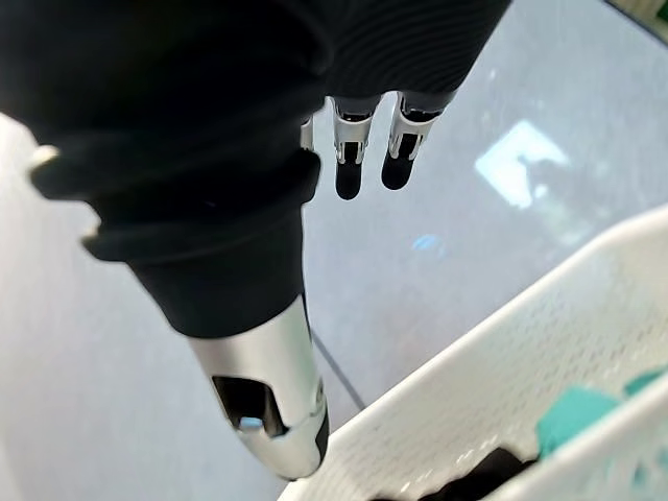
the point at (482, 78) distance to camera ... 52.9 cm
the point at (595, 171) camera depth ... 45.4 cm
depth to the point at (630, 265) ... 29.4 cm
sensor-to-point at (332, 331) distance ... 58.4 cm
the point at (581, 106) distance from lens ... 46.8 cm
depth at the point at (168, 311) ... 6.5 cm
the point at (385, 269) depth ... 55.7 cm
